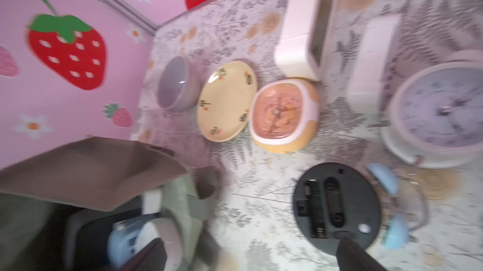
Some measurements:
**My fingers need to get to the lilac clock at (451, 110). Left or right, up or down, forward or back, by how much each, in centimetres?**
Right: 16.5 cm, then up: 4.8 cm, then forward: 8.4 cm

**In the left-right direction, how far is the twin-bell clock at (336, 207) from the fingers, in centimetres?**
Right: 8.3 cm

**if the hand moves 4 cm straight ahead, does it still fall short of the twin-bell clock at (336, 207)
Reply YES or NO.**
YES

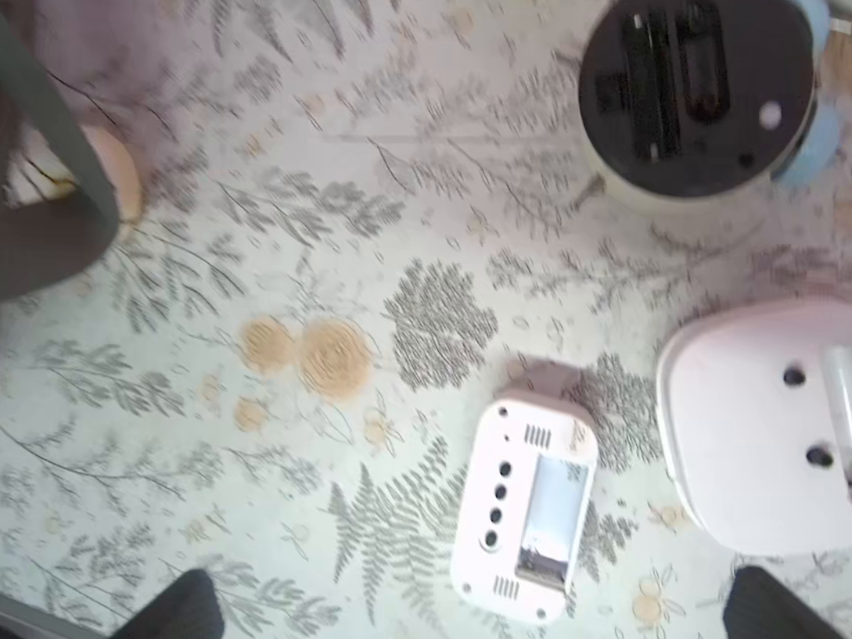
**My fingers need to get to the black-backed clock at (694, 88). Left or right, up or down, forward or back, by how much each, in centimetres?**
Right: 8.2 cm, then up: 6.7 cm, then forward: 15.2 cm

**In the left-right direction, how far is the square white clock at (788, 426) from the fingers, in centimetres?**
Right: 12.2 cm

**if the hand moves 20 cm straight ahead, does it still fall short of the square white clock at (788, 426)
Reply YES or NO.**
NO

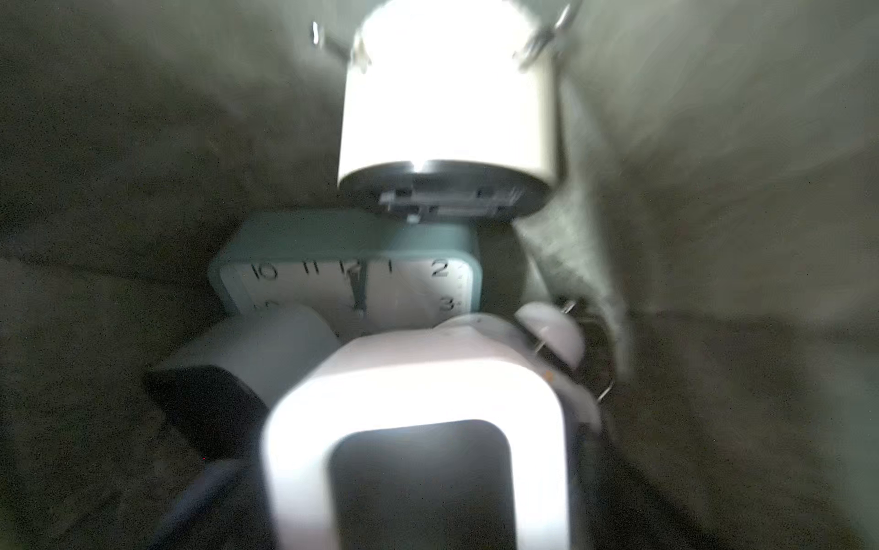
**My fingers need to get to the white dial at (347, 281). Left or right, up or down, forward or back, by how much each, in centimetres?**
Left: 4.9 cm, then up: 0.7 cm, then forward: 8.6 cm

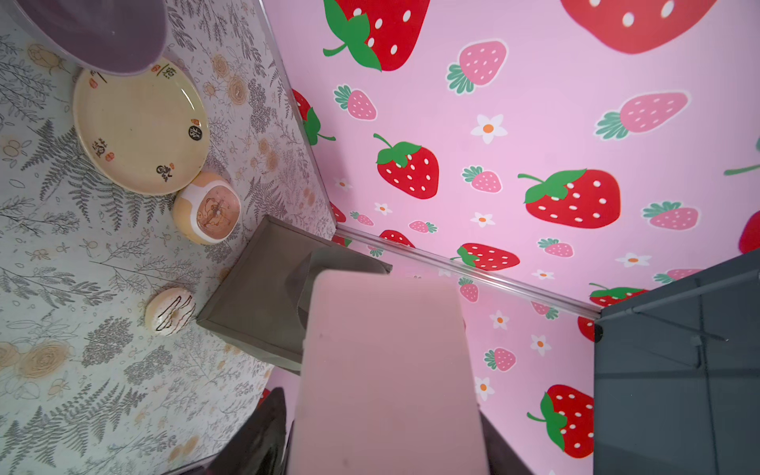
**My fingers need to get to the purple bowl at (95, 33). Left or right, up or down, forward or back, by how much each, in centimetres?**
Left: 27.1 cm, then up: 14.6 cm, then forward: 26.0 cm

